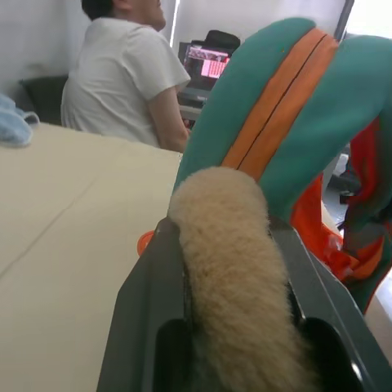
Operator: Would you say the white shirt near column 126, row 81 lies more than 2200 mm from where the camera is?
Robot: No.
Operator: Find the distance between the surface at column 273, row 38 and the camera. [mm] Digits only.
Robot: 114
Operator: Which of the surface at column 300, row 66 and the surface at column 293, row 255 is the camera farther from?
Robot: surface at column 300, row 66
Operator: The surface at column 166, row 109 — depth (mm)? Digits only.
Robot: 927
Operator: How far is the surface at column 234, row 149 from me, looking through this camera (mm)? Digits only.
Robot: 112
